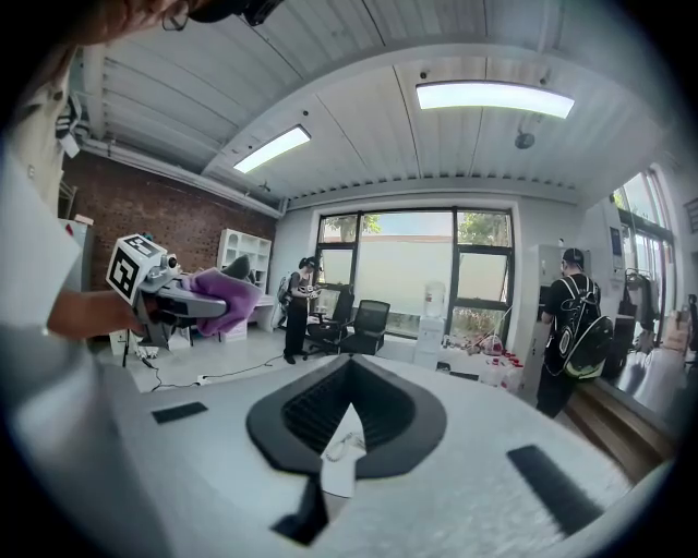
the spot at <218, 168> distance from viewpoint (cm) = 213.6
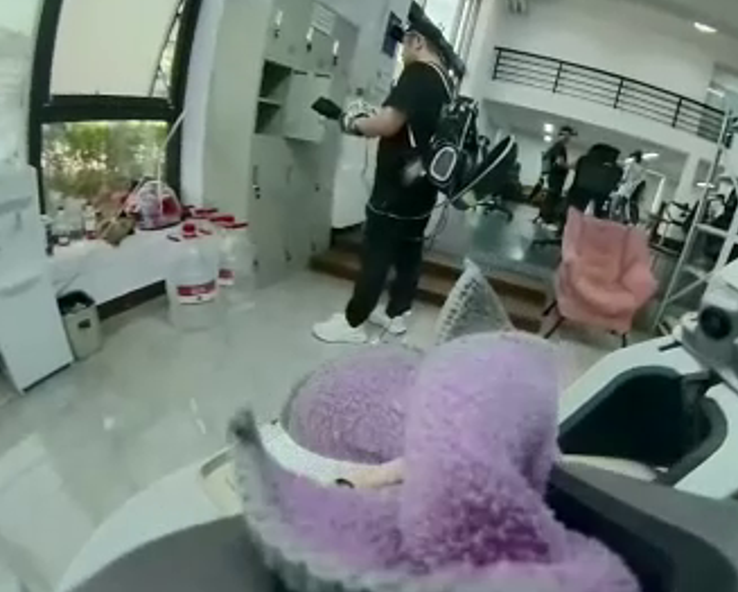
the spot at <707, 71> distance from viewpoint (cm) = 414.0
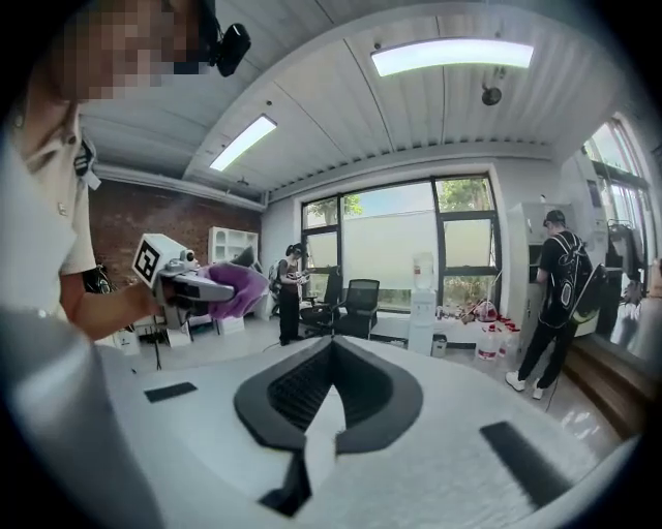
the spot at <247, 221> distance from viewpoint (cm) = 351.7
